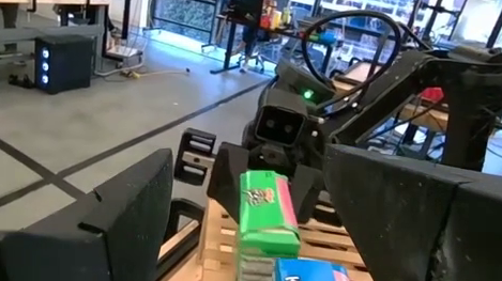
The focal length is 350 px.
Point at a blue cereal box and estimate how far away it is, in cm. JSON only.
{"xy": [303, 275], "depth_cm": 18.2}
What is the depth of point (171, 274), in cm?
53.0
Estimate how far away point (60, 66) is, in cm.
314.0
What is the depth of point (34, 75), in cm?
315.6
